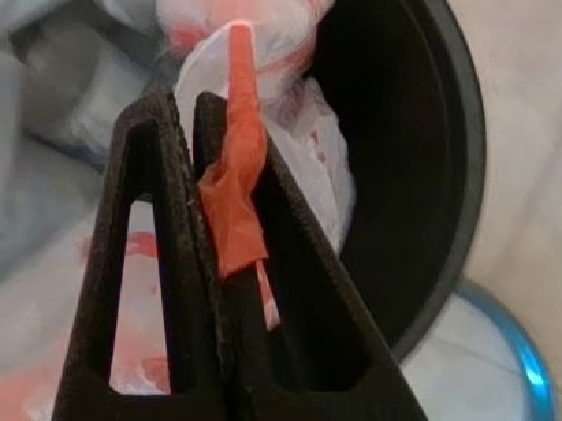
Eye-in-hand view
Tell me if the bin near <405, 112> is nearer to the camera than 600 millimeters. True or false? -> true
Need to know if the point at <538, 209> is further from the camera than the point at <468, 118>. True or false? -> true
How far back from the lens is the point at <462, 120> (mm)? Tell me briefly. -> The distance from the camera to the point at <462, 120> is 371 millimeters.
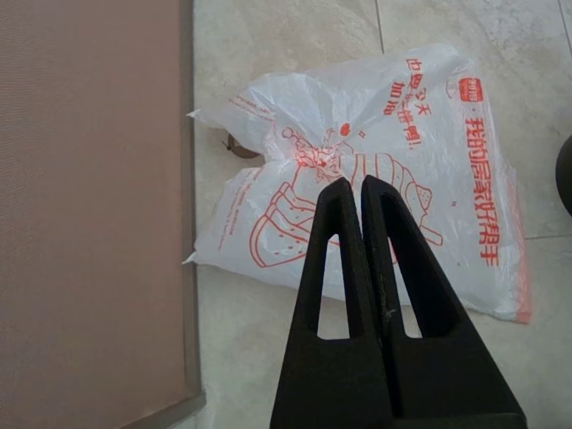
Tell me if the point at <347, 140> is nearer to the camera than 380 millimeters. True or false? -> false
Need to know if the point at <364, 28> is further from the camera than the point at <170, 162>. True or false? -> true
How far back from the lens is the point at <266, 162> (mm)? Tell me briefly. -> The distance from the camera to the point at <266, 162> is 611 millimeters.
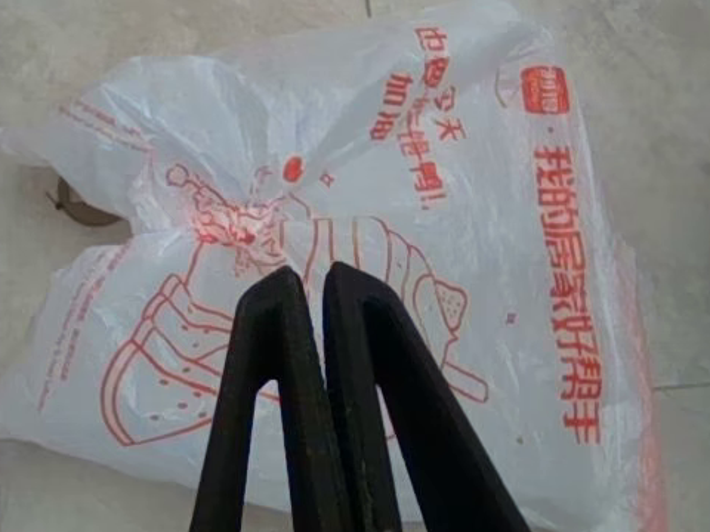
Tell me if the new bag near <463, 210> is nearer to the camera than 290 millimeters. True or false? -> false
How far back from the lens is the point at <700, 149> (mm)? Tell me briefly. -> The distance from the camera to the point at <700, 149> is 821 millimeters.
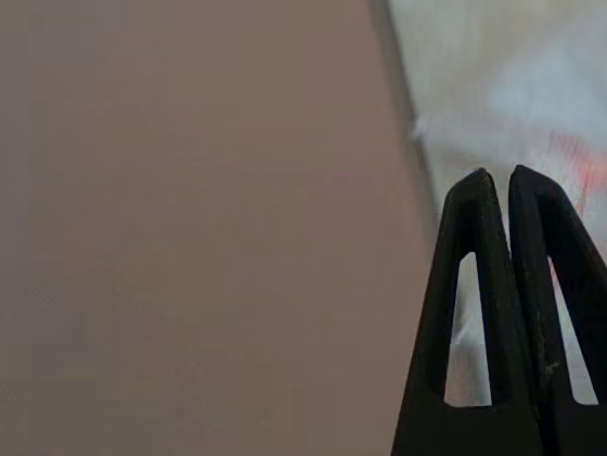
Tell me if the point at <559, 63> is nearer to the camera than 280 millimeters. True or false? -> false
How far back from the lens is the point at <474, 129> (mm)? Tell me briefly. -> The distance from the camera to the point at <474, 129> is 587 millimeters.
